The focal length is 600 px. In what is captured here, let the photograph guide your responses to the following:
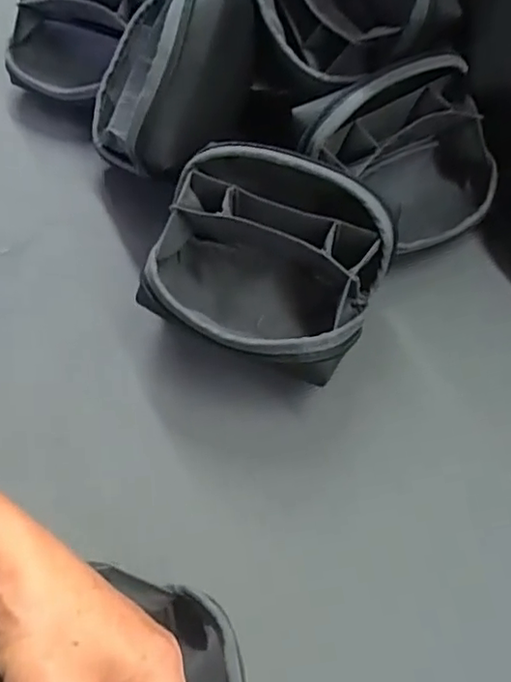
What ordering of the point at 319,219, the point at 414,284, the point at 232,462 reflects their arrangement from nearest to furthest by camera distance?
the point at 319,219 < the point at 232,462 < the point at 414,284

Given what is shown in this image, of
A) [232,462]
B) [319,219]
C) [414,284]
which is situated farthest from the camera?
[414,284]

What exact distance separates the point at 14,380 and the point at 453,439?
0.36 meters

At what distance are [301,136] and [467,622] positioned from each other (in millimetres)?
414

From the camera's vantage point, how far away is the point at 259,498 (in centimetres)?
49.5

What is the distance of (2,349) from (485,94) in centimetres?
45.5

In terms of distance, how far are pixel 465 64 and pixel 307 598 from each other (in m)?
0.46

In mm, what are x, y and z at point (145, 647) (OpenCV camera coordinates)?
(-41, 115, 216)

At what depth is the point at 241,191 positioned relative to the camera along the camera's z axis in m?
0.45

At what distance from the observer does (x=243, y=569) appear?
49.6 cm

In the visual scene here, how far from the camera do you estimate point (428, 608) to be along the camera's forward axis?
495 millimetres

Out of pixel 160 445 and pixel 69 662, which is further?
pixel 160 445

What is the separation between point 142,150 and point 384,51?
203 millimetres

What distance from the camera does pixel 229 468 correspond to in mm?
487

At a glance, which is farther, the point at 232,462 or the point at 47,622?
the point at 232,462

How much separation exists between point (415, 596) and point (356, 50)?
1.447 ft

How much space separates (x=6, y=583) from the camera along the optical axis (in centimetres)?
21.5

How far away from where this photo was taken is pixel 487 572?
0.50 metres

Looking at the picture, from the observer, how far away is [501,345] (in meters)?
0.52

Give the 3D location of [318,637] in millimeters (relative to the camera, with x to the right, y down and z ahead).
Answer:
(52, 249, 490)

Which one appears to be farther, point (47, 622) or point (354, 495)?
point (354, 495)

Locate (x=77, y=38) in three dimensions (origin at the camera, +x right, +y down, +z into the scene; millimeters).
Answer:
(-198, -332, 685)

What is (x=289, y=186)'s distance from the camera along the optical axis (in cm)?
44.1
